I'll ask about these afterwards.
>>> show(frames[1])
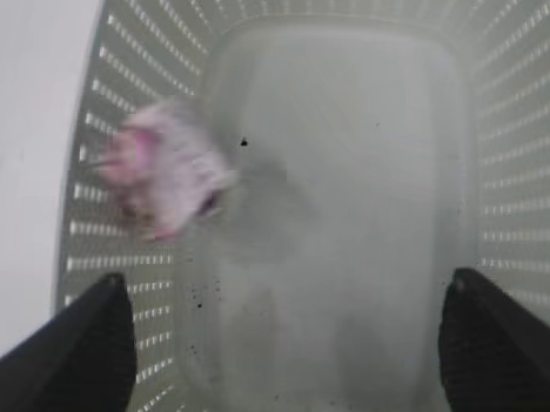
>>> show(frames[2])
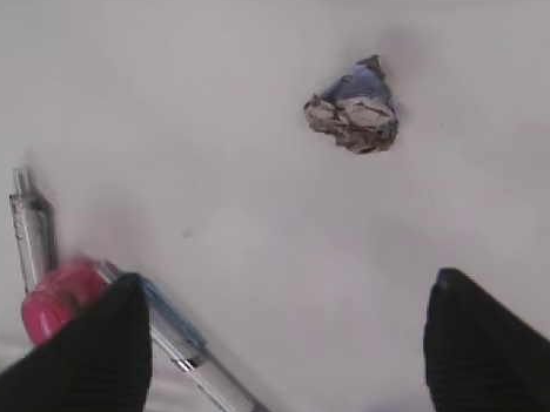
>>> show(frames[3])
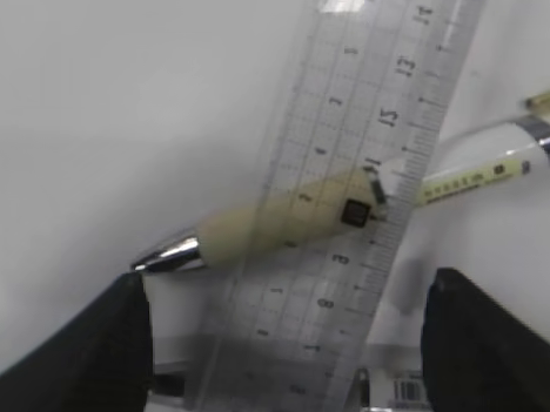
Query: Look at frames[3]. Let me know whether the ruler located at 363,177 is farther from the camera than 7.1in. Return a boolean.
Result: False
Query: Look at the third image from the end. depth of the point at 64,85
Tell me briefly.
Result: About 10.7in from the camera.
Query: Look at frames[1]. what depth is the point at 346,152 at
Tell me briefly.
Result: Close to 10.1in.
